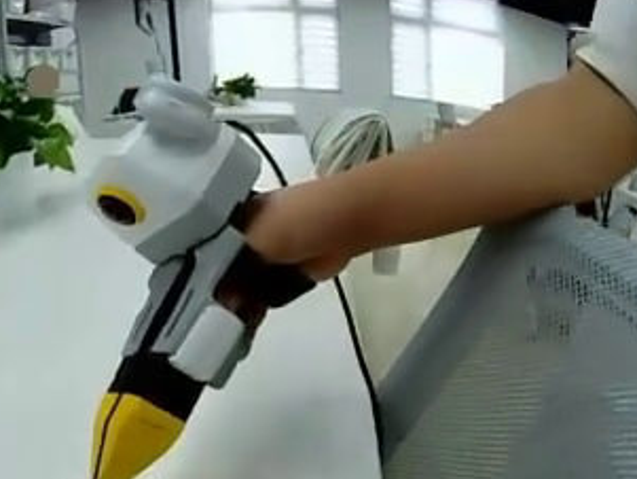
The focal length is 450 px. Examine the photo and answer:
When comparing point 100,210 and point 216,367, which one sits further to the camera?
point 100,210

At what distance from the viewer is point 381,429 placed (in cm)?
31.7

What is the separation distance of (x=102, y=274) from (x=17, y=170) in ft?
1.26

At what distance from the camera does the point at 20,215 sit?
715mm

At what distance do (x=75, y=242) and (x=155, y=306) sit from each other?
1.507 feet

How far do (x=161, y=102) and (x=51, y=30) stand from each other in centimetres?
479.8

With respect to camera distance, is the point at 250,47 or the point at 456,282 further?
the point at 250,47

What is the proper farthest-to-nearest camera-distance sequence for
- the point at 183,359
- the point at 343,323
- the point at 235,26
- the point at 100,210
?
the point at 235,26, the point at 343,323, the point at 100,210, the point at 183,359

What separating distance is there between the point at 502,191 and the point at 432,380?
13.5 cm

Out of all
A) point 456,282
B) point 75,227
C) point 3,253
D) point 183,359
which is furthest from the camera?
point 75,227

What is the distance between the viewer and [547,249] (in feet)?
0.85

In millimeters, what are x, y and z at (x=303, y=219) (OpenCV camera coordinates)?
(-8, -11, 238)

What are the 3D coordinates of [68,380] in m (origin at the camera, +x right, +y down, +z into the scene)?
(-0.197, 0.111, 0.304)

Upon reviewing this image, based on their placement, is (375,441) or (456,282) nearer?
(375,441)

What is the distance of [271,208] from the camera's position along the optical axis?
23.4 cm

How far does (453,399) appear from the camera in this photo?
27.4 centimetres

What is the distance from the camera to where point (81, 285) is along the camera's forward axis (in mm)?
466

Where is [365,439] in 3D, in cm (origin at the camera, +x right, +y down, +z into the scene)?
(3.8, 13.6, 29.1)

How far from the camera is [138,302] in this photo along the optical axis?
1.434 ft

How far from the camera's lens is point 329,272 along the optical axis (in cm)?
27.1

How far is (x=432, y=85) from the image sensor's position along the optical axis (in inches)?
223.28

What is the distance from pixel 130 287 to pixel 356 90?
558.4 cm

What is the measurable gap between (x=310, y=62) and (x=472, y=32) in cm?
234.4
